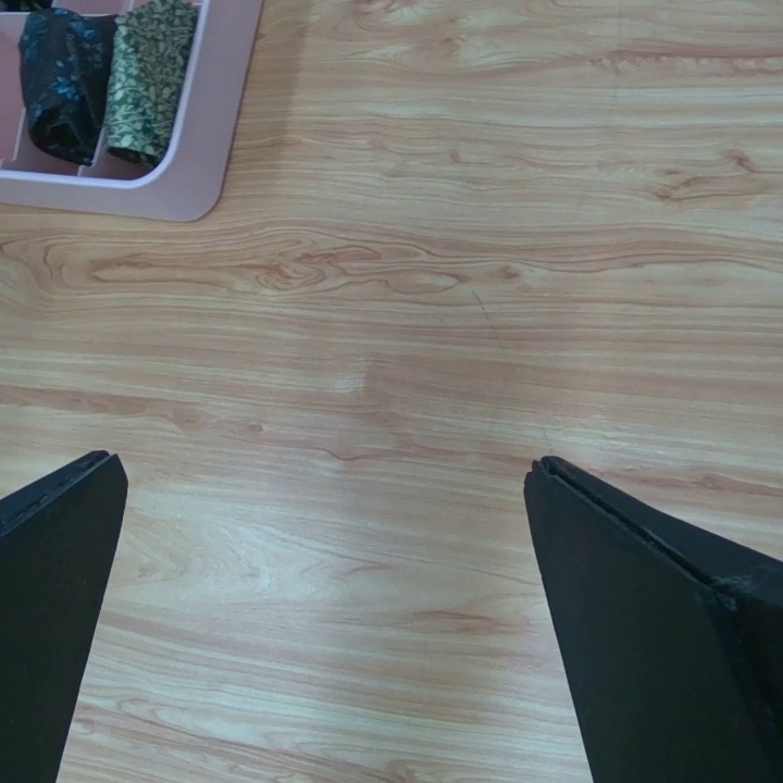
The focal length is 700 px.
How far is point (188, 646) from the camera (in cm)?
44.1
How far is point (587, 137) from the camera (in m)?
0.418
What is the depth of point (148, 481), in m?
0.464
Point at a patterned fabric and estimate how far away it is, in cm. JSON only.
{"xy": [154, 34], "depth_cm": 38.7}
